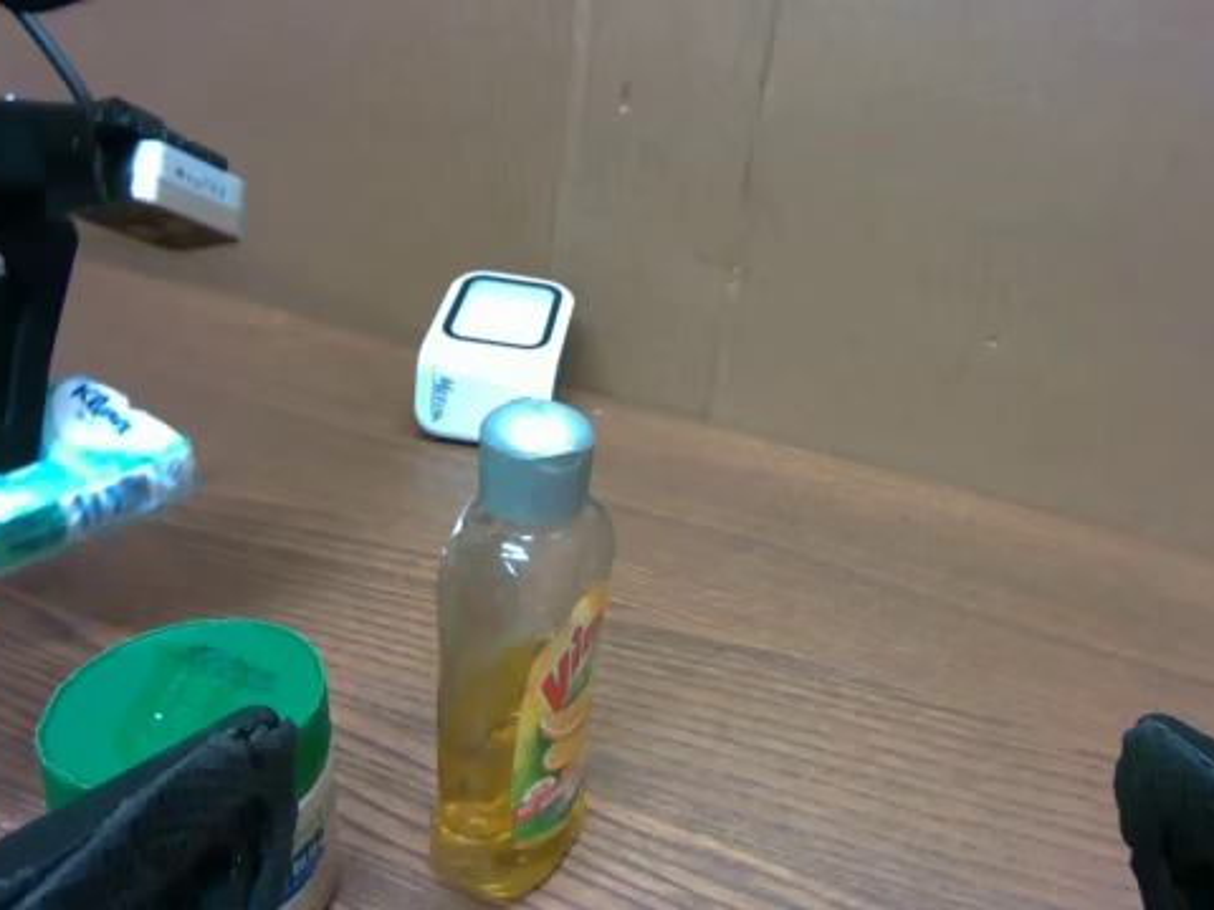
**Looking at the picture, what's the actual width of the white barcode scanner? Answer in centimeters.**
9.0

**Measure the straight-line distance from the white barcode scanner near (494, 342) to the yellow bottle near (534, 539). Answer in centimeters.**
35.8

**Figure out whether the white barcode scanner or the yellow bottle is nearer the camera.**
yellow bottle

